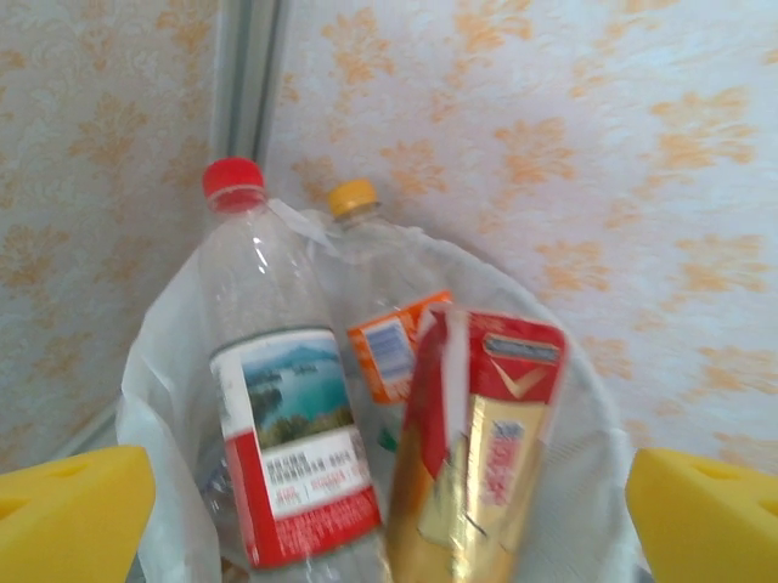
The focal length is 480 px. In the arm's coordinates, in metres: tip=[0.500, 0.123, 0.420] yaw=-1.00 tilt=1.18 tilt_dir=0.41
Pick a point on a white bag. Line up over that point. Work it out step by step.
White bag: at (164, 401)
Spot straight below the gripper: (279, 572)
Gap right in the image ≈ -0.058 m
Gap up in the image ≈ 0.063 m
Image right, in the arm's axes = (cos(yaw), sin(yaw)) = (cos(-1.00), sin(-1.00)) = (0.540, -0.841)
Image up, in the arm's axes = (-sin(yaw), cos(yaw)) = (0.841, 0.540)
Move = gap right × image right + gap up × image up = -0.058 × (0.540, -0.841) + 0.063 × (0.841, 0.540) = (0.022, 0.083) m
Goal = tip + move = (0.500, 0.123) + (0.022, 0.083) = (0.522, 0.206) m
Distance to move = √(0.022² + 0.083²) = 0.086 m
Lined up before moving (within 0.02 m)? 0.086 ≥ 0.02, so no
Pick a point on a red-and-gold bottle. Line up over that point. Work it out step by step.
Red-and-gold bottle: at (486, 486)
Spot straight below the gripper: (279, 572)
Gap right in the image ≈ 0.080 m
Gap up in the image ≈ 0.034 m
Image right, in the arm's axes = (cos(yaw), sin(yaw)) = (cos(-1.00), sin(-1.00)) = (0.540, -0.841)
Image up, in the arm's axes = (-sin(yaw), cos(yaw)) = (0.841, 0.540)
Move = gap right × image right + gap up × image up = 0.080 × (0.540, -0.841) + 0.034 × (0.841, 0.540) = (0.072, -0.049) m
Goal = tip + move = (0.500, 0.123) + (0.072, -0.049) = (0.572, 0.074) m
Distance to move = √(0.072² + (-0.049)²) = 0.087 m
Lined up before moving (within 0.02 m)? 0.087 ≥ 0.02, so no
